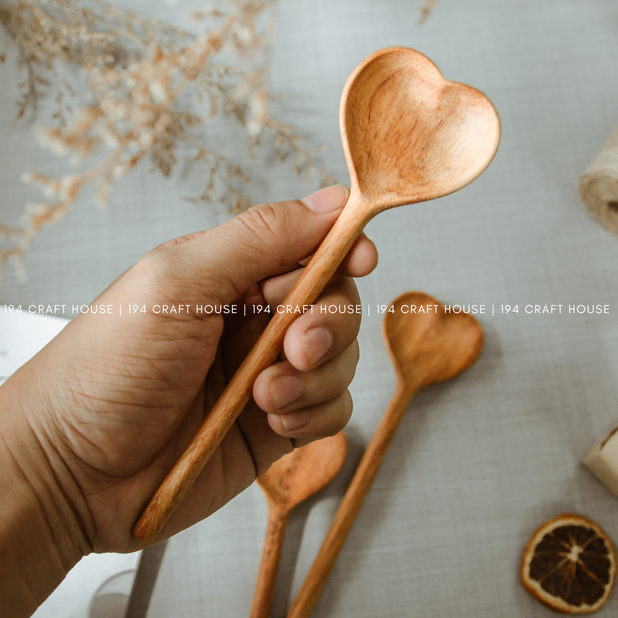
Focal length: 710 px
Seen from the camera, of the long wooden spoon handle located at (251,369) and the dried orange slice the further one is the dried orange slice.
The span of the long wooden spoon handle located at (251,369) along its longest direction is 0.141 m.
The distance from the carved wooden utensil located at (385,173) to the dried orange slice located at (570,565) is 0.197 m.
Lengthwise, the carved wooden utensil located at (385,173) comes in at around 0.192 m.
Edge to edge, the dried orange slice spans 0.045 m.
